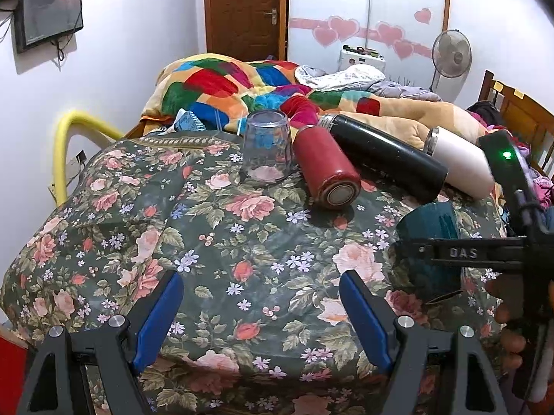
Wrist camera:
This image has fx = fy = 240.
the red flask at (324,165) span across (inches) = 2
